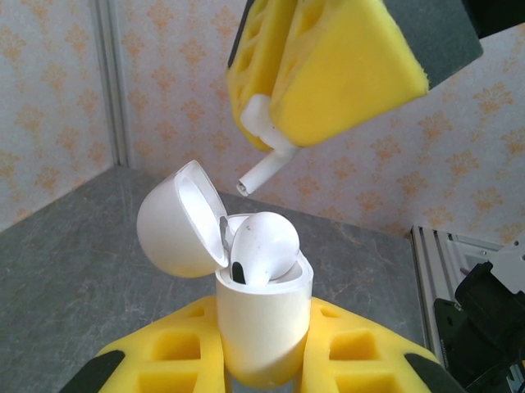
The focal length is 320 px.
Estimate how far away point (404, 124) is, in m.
0.61
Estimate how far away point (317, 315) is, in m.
0.09
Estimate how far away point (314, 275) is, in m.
0.54
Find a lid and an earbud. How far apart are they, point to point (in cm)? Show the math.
Lid: pixel (181, 212), depth ~ 7.7 cm
Earbud: pixel (265, 245), depth ~ 7.8 cm
Gap in the image plane ~ 2.1 cm
Depth gap = 7.8 - 7.7 = 0.1 cm
Straight-line distance = sqrt(gap in the image plane**2 + depth gap**2) = sqrt(2.1**2 + 0.1**2) = 2.1 cm
